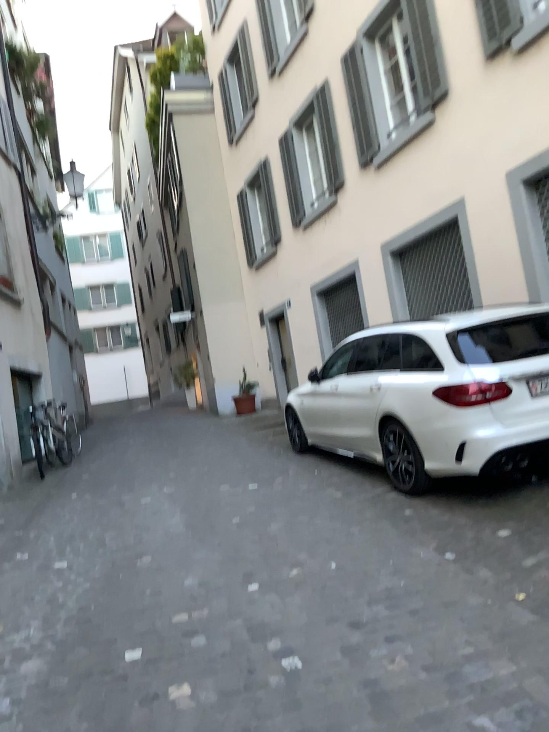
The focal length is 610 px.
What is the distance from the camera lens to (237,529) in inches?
191

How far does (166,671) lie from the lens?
2.74 metres

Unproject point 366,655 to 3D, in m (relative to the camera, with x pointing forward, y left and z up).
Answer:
(2.67, -0.41, -1.30)

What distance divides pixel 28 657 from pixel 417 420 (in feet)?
10.0

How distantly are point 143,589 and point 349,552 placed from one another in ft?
4.40

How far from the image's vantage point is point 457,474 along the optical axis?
4480 mm

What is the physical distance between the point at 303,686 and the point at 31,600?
214 cm

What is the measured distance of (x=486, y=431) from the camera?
14.0 ft

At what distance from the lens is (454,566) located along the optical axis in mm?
3564

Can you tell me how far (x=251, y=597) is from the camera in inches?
136

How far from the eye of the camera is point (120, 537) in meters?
4.98

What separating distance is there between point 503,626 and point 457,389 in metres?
1.97

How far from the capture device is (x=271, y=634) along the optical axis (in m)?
2.97

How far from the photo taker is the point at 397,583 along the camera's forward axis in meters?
3.43

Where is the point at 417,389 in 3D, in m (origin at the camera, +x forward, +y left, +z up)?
(4.83, -1.14, -0.24)

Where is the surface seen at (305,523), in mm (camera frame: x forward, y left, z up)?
(4789, -257, -1297)
